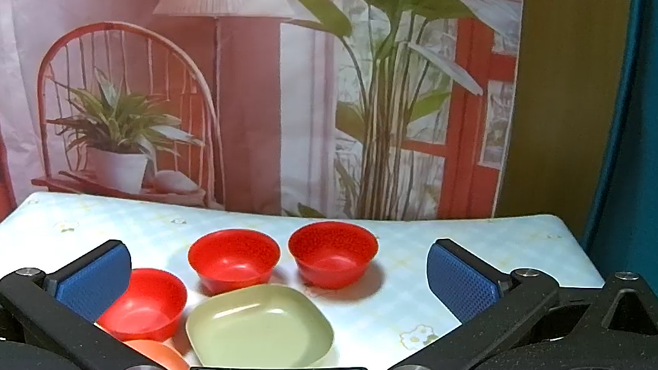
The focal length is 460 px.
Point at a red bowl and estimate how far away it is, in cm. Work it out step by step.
Pixel: (226, 258)
Edges: (192, 268), (279, 248)
Apparent size = √((279 − 192)² + (268 − 248)²) = 89 px
Real size ≈ 11.7 cm
Distance = focal length × real size ÷ apparent size = 460 × 11.7 ÷ 89 = 60.5 cm
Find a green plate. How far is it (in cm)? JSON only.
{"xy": [261, 324], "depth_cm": 50.9}
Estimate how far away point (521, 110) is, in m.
0.703
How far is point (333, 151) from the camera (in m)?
0.795
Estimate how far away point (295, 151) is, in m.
0.811
